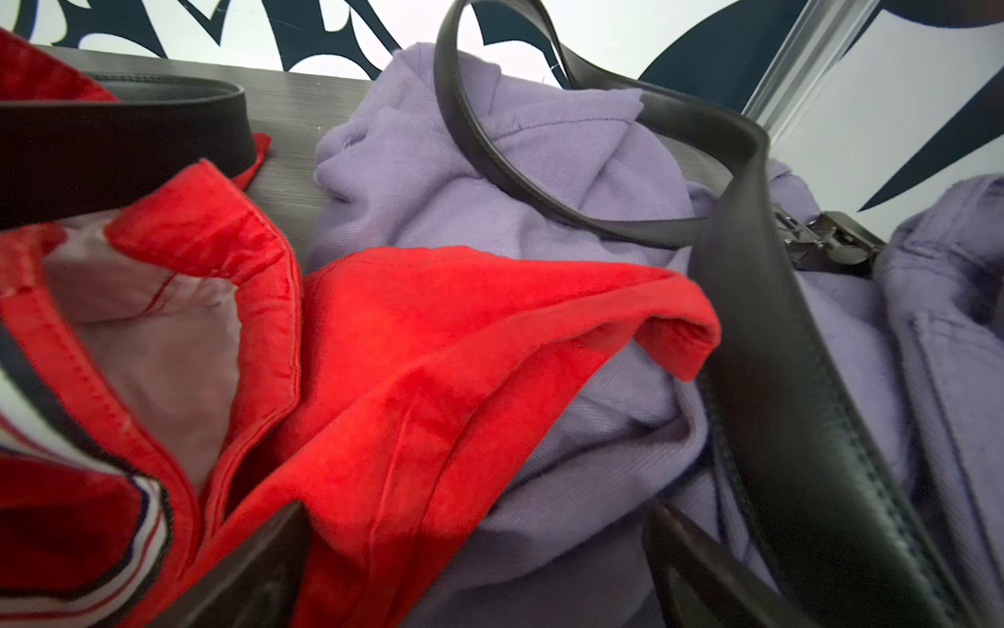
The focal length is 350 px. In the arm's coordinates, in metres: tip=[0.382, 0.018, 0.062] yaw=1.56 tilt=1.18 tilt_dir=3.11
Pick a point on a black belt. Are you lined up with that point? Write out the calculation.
Black belt: pixel (89, 155)
Where the gripper would land if lowered vertically: (486, 524)
Gap right in the image ≈ -0.139 m
Gap up in the image ≈ 0.093 m
Image right, in the arm's axes = (cos(yaw), sin(yaw)) = (cos(1.56), sin(1.56)) = (0.011, 1.000)
Image up, in the arm's axes = (-sin(yaw), cos(yaw)) = (-1.000, 0.011)
Move = gap right × image right + gap up × image up = -0.139 × (0.011, 1.000) + 0.093 × (-1.000, 0.011) = (-0.095, -0.138) m
Goal = tip + move = (0.382, 0.018) + (-0.095, -0.138) = (0.287, -0.120) m
Distance to move = √((-0.095)² + (-0.138)²) = 0.168 m
Lined up (within 0.02 m)? 0.168 ≥ 0.02, so no
